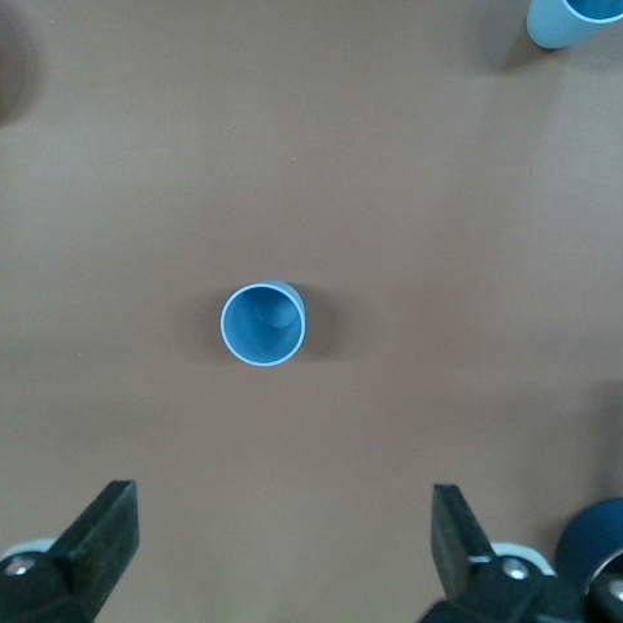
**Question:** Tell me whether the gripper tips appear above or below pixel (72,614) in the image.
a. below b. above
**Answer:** b

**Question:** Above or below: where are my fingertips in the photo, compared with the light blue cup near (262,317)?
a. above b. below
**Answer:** b

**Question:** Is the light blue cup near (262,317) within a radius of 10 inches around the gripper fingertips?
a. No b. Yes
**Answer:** a

